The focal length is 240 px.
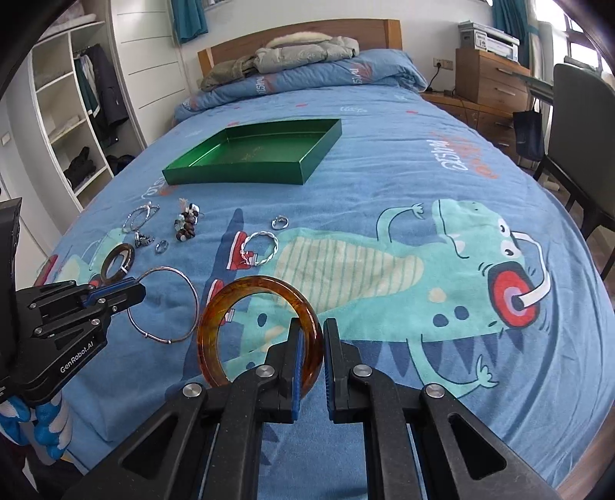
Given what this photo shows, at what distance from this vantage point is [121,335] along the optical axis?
0.191m

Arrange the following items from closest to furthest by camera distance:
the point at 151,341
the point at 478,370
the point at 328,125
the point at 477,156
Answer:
the point at 478,370
the point at 151,341
the point at 477,156
the point at 328,125

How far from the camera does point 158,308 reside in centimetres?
20.8

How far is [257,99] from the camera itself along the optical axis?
3.389 ft

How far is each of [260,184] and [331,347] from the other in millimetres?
284

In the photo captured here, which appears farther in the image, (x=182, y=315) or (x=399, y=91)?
(x=399, y=91)

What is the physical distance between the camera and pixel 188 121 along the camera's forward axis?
3.416 feet

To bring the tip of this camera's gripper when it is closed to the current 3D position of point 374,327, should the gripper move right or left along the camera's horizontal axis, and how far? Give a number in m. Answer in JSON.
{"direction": "right", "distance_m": 0.044}

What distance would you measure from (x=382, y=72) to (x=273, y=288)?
1415 millimetres

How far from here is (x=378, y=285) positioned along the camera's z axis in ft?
0.622

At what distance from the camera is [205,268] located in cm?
23.0

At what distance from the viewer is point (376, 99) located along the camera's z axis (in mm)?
718

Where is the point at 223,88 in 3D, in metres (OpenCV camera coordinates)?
(-0.552, -1.064, 1.085)

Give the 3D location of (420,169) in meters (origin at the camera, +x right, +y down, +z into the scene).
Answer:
(0.156, -0.135, 0.301)

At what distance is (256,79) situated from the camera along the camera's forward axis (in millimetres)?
1051

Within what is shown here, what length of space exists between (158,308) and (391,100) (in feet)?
3.150

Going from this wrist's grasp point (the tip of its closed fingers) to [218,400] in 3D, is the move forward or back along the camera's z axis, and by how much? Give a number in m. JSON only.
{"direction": "back", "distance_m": 0.068}

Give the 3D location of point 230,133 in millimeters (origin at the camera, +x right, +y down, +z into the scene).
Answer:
(-207, -322, 503)

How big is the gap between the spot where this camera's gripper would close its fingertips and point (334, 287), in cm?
7.3

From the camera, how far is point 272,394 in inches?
2.63

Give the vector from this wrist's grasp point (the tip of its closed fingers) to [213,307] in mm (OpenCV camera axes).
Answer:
(-58, -11, -5)

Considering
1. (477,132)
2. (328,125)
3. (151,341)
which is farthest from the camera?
(477,132)

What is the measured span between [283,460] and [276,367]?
0.350 ft

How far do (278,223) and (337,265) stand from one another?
0.090 m

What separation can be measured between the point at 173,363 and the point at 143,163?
0.787 metres

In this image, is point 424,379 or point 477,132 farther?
point 477,132

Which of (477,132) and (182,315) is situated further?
(477,132)
